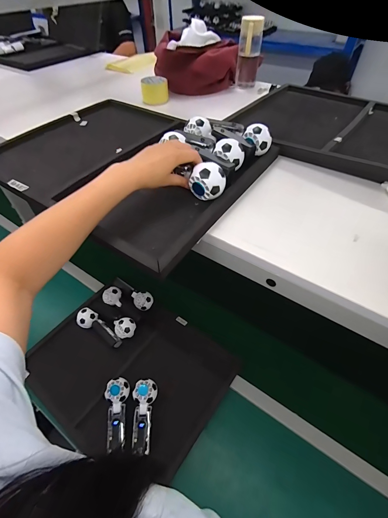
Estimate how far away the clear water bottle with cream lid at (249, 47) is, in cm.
85.1
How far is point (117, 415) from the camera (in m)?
0.66
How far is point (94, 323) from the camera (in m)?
0.81
